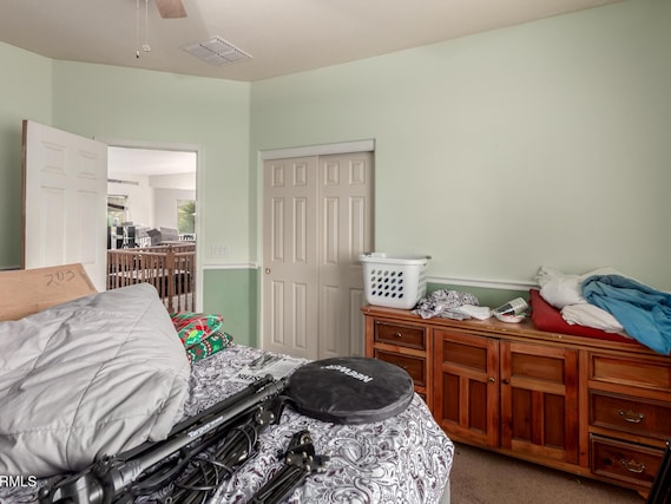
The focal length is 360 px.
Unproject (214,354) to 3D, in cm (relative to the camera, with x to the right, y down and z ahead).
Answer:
(-54, 46, 161)

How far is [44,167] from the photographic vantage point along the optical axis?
2.68 metres

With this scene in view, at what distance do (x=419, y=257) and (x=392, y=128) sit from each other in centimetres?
106

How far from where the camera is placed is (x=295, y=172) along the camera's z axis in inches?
135

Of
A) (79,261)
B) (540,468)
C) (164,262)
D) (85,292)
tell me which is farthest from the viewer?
(164,262)

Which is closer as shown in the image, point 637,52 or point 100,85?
point 637,52

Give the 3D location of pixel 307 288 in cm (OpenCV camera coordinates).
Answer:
(-27, 34, 341)

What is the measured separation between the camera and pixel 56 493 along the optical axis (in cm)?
62

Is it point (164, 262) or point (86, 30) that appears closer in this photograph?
point (86, 30)

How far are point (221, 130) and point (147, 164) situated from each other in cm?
589

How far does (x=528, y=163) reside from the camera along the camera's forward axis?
8.12 feet

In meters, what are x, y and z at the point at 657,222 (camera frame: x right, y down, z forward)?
(1.90, -0.17, 2.18)

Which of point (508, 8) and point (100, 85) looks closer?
point (508, 8)

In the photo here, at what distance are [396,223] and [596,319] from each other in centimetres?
145

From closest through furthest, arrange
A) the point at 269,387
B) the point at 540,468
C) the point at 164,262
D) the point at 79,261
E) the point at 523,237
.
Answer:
the point at 269,387 → the point at 540,468 → the point at 523,237 → the point at 79,261 → the point at 164,262

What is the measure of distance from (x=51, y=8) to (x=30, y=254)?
1655 mm

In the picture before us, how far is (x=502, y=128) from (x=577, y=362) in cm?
157

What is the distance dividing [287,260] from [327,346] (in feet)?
2.93

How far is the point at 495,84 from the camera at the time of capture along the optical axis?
2.56 m

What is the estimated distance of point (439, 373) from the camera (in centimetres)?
228

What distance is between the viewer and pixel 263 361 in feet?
5.02

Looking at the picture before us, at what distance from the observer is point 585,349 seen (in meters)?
1.89

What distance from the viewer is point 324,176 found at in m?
3.30
